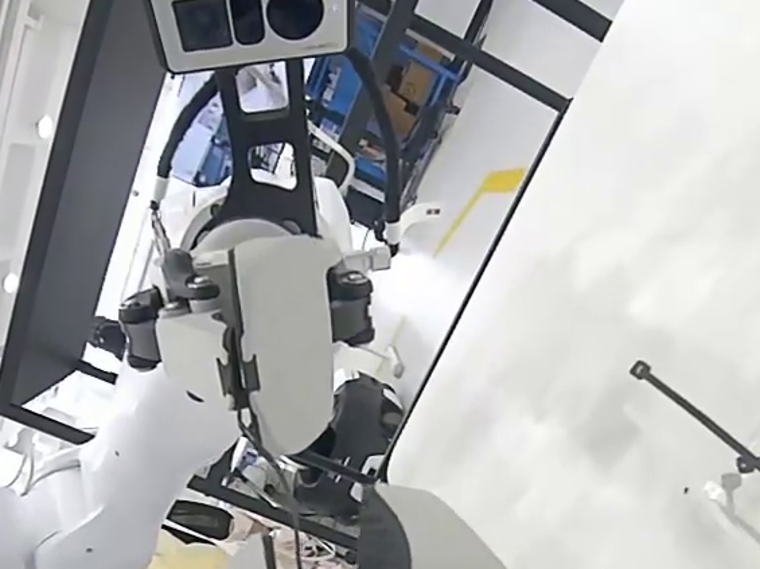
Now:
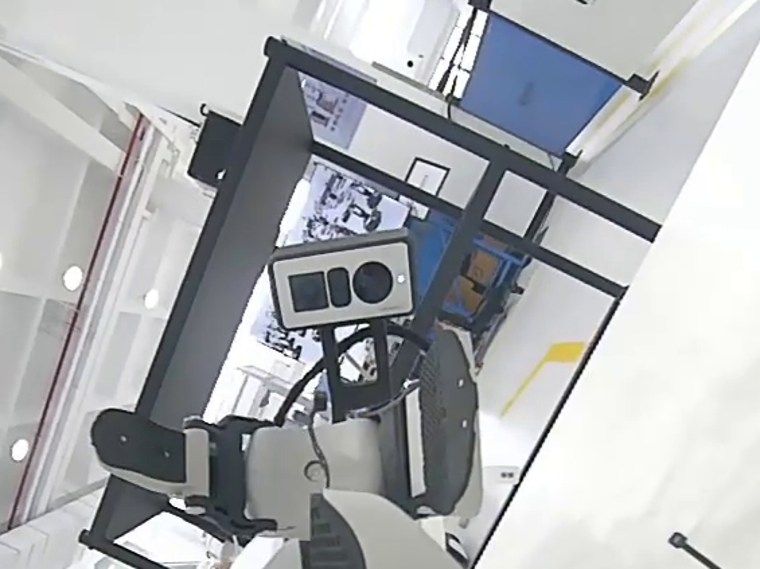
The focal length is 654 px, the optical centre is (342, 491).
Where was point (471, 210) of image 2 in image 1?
[401, 2]
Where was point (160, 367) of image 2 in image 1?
[51, 200]
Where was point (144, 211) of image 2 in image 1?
[27, 19]
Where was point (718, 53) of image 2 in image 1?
out of view
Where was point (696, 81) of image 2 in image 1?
out of view
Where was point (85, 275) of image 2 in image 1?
out of view
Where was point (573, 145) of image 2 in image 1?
out of view
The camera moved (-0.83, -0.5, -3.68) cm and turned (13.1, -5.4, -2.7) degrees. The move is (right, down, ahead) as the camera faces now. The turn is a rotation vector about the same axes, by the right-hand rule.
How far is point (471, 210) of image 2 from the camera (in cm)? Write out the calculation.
Match in image 1: (401, 2)
Lens distortion: too large to triangulate
Estimated depth ~ 84.9 cm
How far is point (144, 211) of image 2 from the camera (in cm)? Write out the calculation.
Match in image 1: (27, 19)
Lens distortion: too large to triangulate
Estimated depth ~ 380.1 cm
